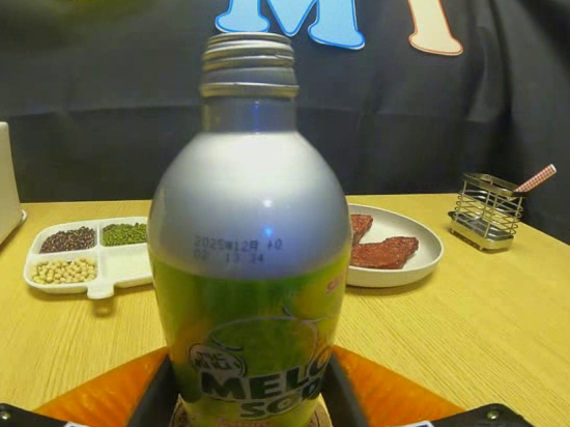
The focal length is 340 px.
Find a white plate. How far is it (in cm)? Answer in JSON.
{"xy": [391, 225], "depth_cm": 41.5}
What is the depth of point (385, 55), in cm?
64.2
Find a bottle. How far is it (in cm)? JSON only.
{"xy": [248, 209], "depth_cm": 8.0}
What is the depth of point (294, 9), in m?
0.557
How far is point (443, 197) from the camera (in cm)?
60.6
